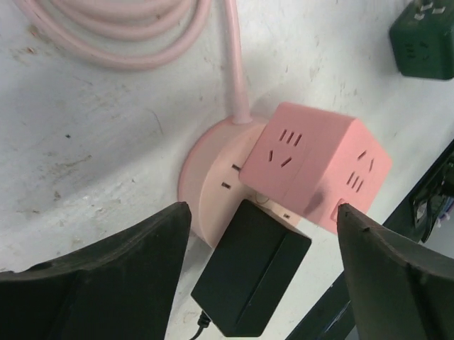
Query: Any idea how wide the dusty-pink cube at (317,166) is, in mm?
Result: 57 mm
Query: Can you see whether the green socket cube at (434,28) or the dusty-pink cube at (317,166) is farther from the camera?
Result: The green socket cube
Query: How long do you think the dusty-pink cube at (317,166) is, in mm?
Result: 80 mm
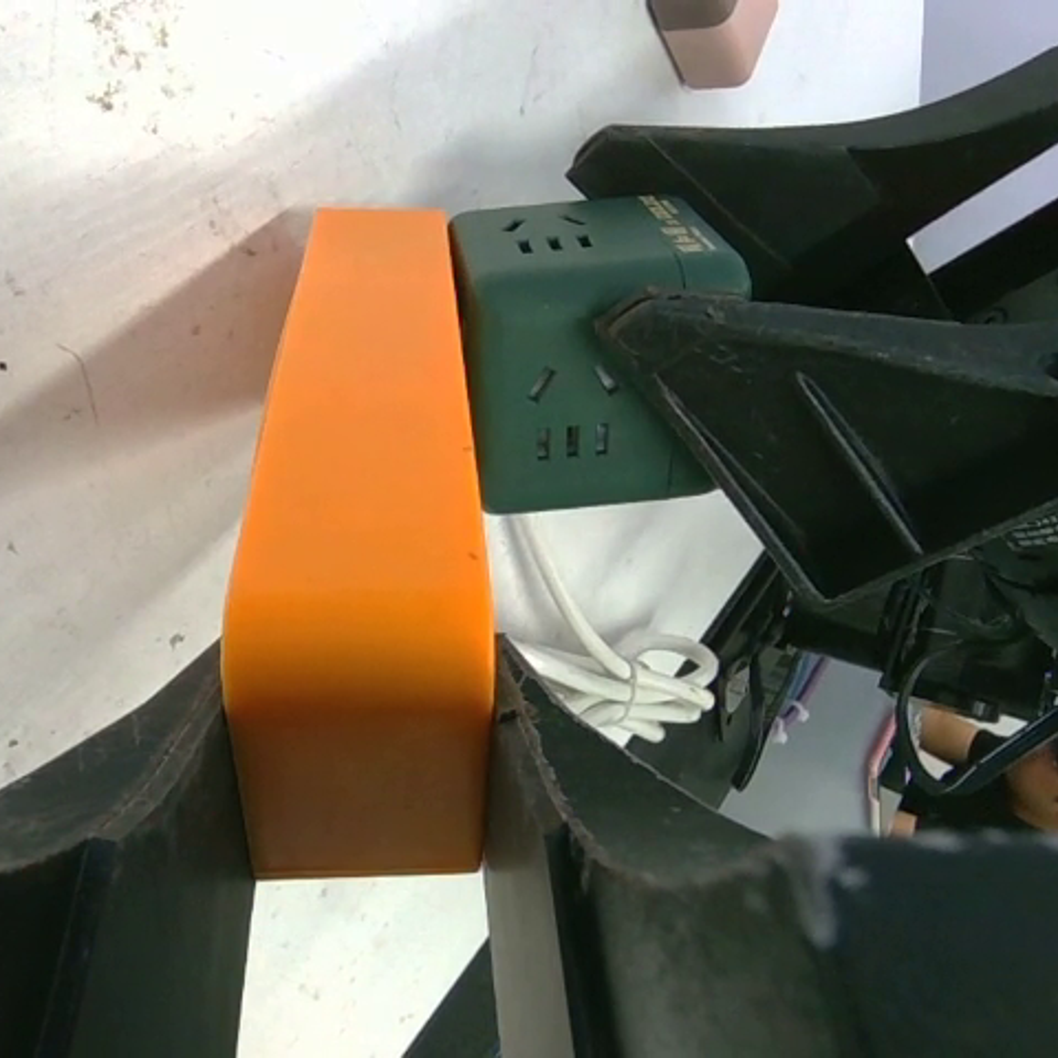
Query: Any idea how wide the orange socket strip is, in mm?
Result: 30 mm
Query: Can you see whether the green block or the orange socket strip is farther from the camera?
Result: The green block
